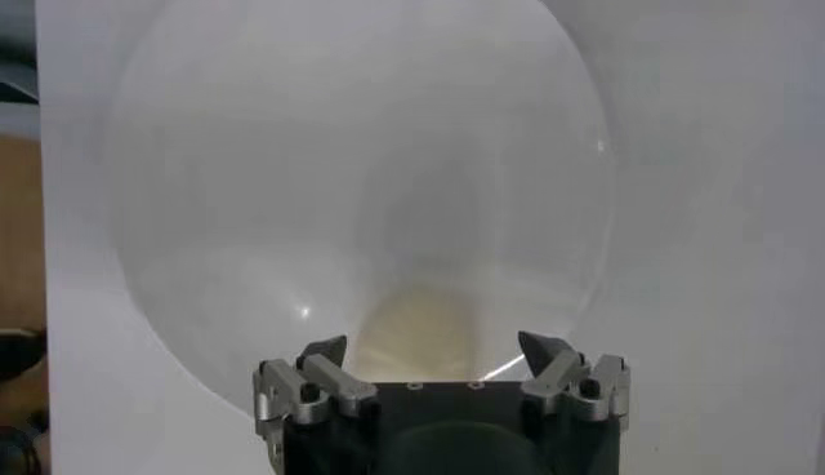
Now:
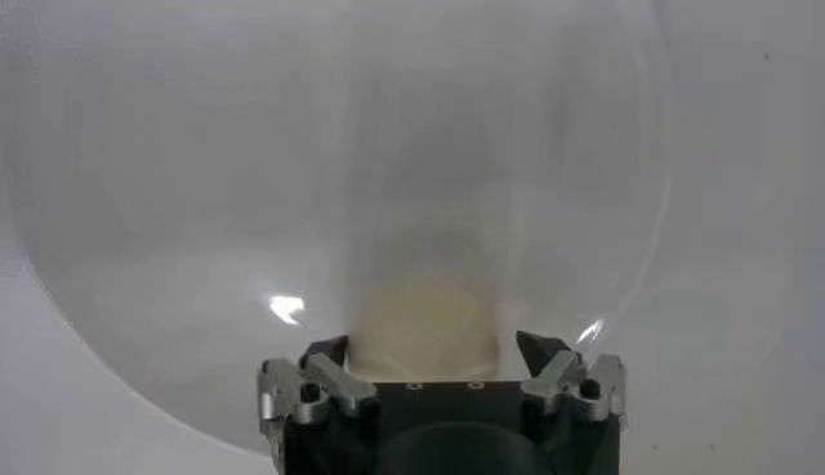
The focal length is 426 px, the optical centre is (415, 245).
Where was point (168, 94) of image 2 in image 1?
[229, 149]
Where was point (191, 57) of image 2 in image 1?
[248, 122]
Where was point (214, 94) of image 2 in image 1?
[263, 149]
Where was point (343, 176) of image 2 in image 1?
[357, 212]
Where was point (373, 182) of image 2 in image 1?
[379, 218]
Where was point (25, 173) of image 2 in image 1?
[125, 205]
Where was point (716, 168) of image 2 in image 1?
[655, 214]
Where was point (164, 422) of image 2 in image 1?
[207, 400]
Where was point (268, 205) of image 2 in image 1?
[298, 233]
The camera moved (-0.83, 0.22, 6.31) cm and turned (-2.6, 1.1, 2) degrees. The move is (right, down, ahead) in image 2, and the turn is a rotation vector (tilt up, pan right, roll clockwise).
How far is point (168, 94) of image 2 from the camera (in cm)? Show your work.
Match in image 1: (229, 149)
Lens distortion: small
Without the rotation = (229, 149) rotated by (2.6, -1.1, -2) degrees = (213, 134)
Disparity in x = 213 - 168 = 45 px
Pixels from centre = 213 - 415 = -202 px
Depth = (focal length × move right - pixels from centre × move ahead) / disparity = (426 × (-0.83) - (-202) × 6.31) / 45 = (-353.58 - (-1274.62)) / 45 = 921.04 / 45 = 20.5 cm
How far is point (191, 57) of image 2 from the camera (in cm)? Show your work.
Match in image 1: (248, 122)
Lens distortion: small
Without the rotation = (248, 122) rotated by (2.6, -1.1, -2) degrees = (231, 106)
Disparity in y = 106 - 57 = 49 px
Pixels from centre = 106 - 245 = -139 px
Depth = (focal length × move down - pixels from centre × move ahead) / disparity = (426 × 0.22 - (-139) × 6.31) / 49 = (93.72 - (-877.09)) / 49 = 970.81 / 49 = 19.8 cm
